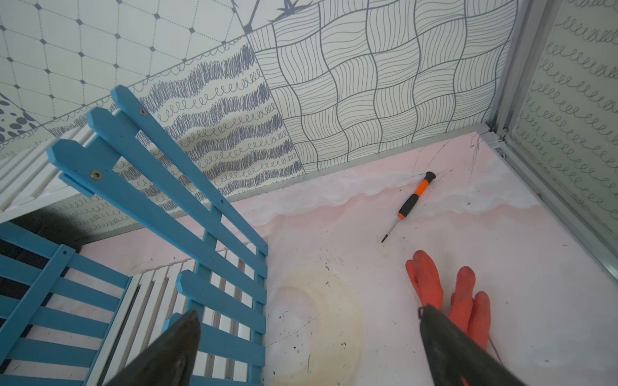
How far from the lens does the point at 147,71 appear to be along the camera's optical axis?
349 mm

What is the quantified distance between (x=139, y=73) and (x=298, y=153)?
0.952ft

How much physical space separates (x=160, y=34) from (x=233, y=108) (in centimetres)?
13.1

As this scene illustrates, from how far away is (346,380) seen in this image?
26.3cm

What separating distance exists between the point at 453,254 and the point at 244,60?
0.400 metres

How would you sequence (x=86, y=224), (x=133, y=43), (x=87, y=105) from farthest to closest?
(x=86, y=224) → (x=87, y=105) → (x=133, y=43)

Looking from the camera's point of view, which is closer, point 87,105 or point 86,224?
point 87,105

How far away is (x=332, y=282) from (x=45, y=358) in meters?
0.407

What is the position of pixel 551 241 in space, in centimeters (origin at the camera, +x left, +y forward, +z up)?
(-29.9, 28.2, -5.6)

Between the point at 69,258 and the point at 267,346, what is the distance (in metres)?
0.338

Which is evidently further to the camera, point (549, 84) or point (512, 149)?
point (512, 149)

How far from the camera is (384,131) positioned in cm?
44.7

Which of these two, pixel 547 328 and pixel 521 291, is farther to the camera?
pixel 521 291

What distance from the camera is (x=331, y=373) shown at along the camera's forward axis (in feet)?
0.889

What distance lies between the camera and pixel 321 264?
35.8 centimetres

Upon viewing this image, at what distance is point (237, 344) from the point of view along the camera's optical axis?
259 mm

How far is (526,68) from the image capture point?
0.352m

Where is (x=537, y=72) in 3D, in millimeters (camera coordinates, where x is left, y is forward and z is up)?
(-350, 348, 172)

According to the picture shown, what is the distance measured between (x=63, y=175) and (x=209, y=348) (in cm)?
18.0

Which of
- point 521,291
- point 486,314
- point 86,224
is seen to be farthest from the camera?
point 86,224

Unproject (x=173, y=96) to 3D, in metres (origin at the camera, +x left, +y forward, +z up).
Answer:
(0.228, 0.376, 0.151)

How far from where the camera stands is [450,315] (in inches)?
9.60

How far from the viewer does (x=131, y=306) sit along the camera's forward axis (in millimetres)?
401
